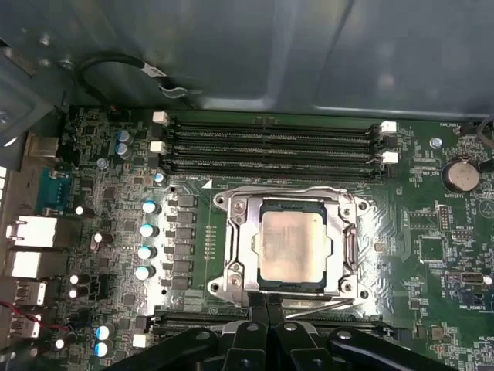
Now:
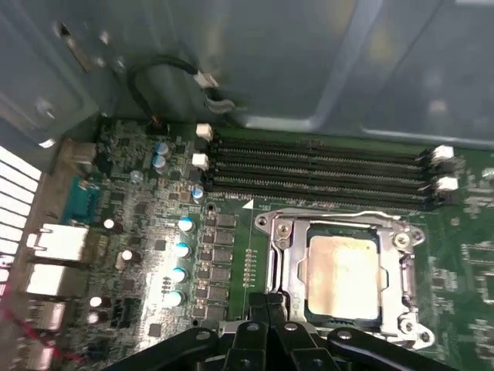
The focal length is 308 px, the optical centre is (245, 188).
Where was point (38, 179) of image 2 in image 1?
[4, 176]
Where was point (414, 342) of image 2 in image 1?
[353, 299]
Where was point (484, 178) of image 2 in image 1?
[430, 147]
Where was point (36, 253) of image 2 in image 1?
[16, 243]
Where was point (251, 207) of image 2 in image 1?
[210, 187]
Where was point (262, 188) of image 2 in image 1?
[220, 169]
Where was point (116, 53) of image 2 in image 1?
[61, 53]
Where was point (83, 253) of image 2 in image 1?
[57, 239]
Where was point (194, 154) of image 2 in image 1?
[152, 142]
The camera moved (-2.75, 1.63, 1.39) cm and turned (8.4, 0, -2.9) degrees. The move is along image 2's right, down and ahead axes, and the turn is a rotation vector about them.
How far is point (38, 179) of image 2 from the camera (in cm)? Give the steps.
Same point in image 1: (4, 176)
Lens distortion: small
With the camera's turn undone = (4, 176) rotated by (-8.4, 0, 2.9) degrees = (3, 209)
Parallax in x = 3 − 38 = -35 px
Pixels from centre = 3 − 245 = -242 px
Depth = (focal length × move right − pixels from centre × move ahead) / parallax = (308 × (-2.75) − (-242) × 1.39) / (-35) = (-847 − (-336.38)) / (-35) = -510.62 / (-35) = 14.6 cm
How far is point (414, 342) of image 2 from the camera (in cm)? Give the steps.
Same point in image 1: (353, 299)
Lens distortion: small
With the camera's turn undone = (353, 299) rotated by (-8.4, 0, 2.9) degrees = (353, 359)
Parallax in x = 353 − 414 = -61 px
Pixels from centre = 353 − 245 = 108 px
Depth = (focal length × move right − pixels from centre × move ahead) / parallax = (308 × (-2.75) − 108 × 1.39) / (-61) = (-847 − 150.12) / (-61) = -997.12 / (-61) = 16.3 cm
